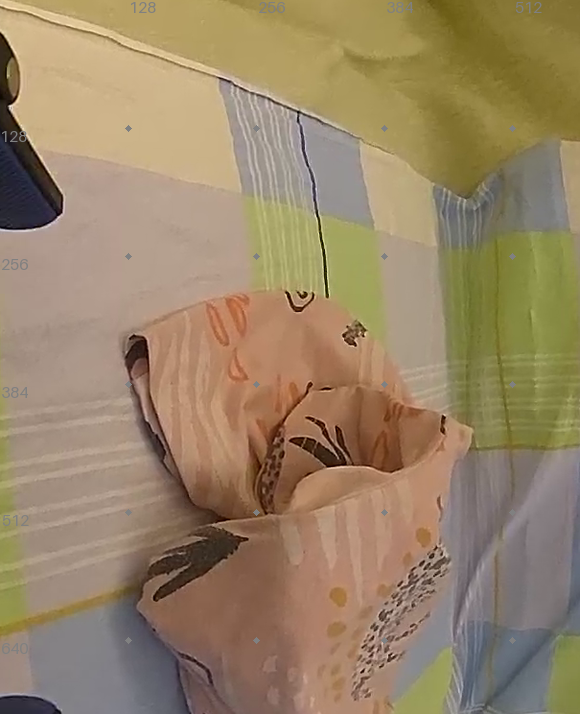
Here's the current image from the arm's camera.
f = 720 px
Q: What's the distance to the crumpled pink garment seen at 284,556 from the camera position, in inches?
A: Approximately 10.5 inches.
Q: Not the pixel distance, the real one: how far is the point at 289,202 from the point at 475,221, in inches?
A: Around 10.8 inches.
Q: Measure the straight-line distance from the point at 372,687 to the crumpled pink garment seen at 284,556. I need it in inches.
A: About 4.1 inches.
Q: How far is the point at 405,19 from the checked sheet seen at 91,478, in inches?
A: About 23.1 inches apart.
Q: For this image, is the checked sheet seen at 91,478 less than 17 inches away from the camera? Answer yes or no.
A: Yes.
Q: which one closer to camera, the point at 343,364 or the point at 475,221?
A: The nearer one is the point at 343,364.
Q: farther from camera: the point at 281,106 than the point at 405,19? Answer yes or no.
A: No.
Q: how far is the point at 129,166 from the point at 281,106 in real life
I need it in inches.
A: About 5.8 inches.
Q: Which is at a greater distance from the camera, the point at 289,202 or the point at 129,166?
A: That would be the point at 289,202.
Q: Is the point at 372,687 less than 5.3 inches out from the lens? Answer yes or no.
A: No.
